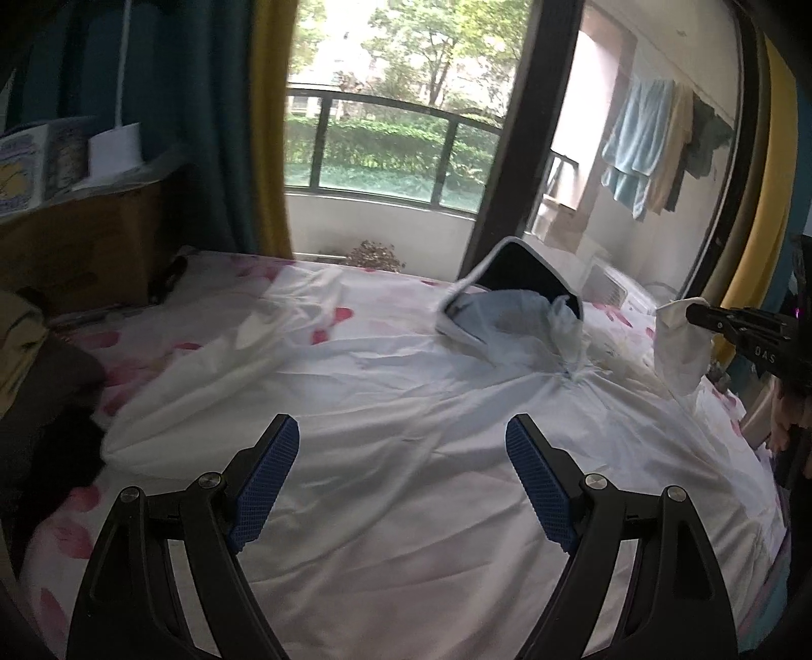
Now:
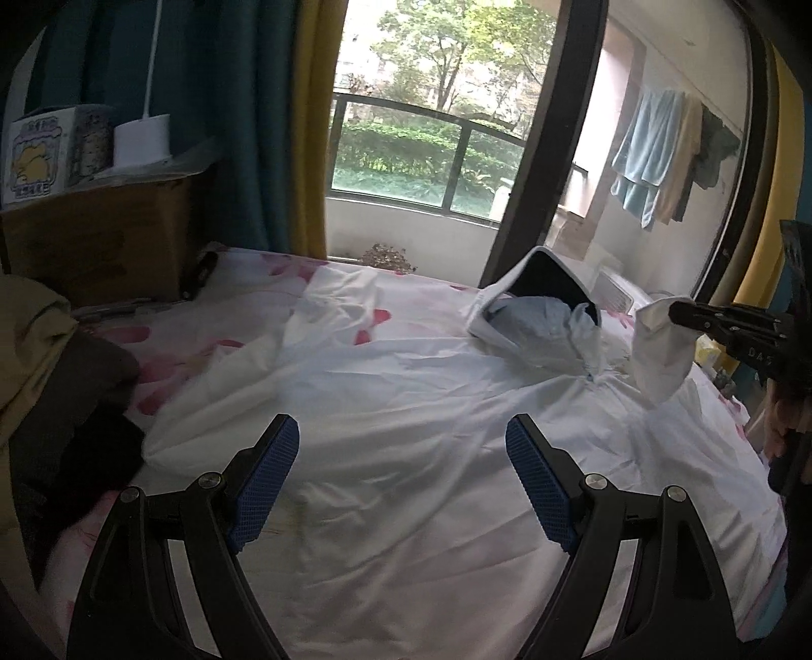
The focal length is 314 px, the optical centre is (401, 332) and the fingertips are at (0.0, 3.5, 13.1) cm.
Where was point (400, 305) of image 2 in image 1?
[364, 303]
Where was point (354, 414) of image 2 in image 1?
[301, 416]
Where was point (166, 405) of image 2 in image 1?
[124, 407]
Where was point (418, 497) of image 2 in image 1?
[361, 503]
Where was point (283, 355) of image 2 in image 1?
[235, 356]
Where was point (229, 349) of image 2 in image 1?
[185, 352]
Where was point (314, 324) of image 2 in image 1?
[270, 325]
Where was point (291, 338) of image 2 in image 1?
[243, 340]
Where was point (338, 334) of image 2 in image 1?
[292, 334]
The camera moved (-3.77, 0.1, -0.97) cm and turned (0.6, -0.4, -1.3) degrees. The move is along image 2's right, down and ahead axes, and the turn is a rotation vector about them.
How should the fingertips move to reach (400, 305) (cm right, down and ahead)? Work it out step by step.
In image 1: (364, 303)
Lens distortion: small
Without the rotation = (364, 303) rotated by (-0.6, 0.4, 1.3) degrees = (367, 306)
Parallax in x = 367 - 400 = -33 px
Pixels from centre = 367 - 401 = -34 px
Depth = (focal length × move right - pixels from centre × move ahead) / parallax = (314 × (-3.77) - (-34) × (-0.97)) / (-33) = (-1183.78 - 32.98) / (-33) = -1216.76 / (-33) = 36.9 cm
Right of the camera = (x - centre x) × depth / focal length = (400 - 401) × 36.9 / 314 = -0.1 cm
Down from the camera = (y - centre y) × depth / focal length = (305 - 332) × 36.9 / 314 = -3.2 cm
From the fingertips = (right, down, depth) - fingertips = (-0.1, -3.2, 36.9) - (0.0, 3.5, 13.1) = (-0.1, -6.7, 23.8) cm
Between the fingers? no
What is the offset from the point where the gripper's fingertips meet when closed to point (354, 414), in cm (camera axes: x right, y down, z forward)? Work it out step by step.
In image 1: (301, 416)
Lens distortion: too large to triangulate
Estimated depth ≈ 22.3 cm
Right of the camera ≈ -3.4 cm
Down from the camera ≈ 6.0 cm
From the fingertips = (right, down, depth) - fingertips = (-3.4, 6.0, 22.3) - (0.0, 3.5, 13.1) = (-3.4, 2.5, 9.2) cm
Between the fingers? no
